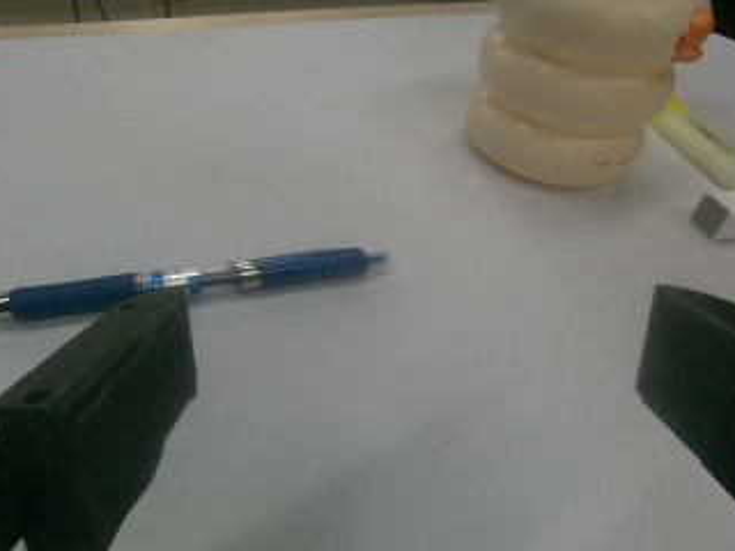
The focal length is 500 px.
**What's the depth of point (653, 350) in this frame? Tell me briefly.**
The image puts point (653, 350) at a depth of 3.4 inches.

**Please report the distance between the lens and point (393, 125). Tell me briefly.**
The distance between the lens and point (393, 125) is 12.1 inches.

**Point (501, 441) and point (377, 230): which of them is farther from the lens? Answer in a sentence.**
Measured from the camera, the farther of point (501, 441) and point (377, 230) is point (377, 230).

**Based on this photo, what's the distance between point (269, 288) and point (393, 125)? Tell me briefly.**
As the crow flies, point (269, 288) to point (393, 125) is 6.2 inches.

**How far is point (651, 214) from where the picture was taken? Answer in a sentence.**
In this image, the depth of point (651, 214) is roughly 10.5 inches.

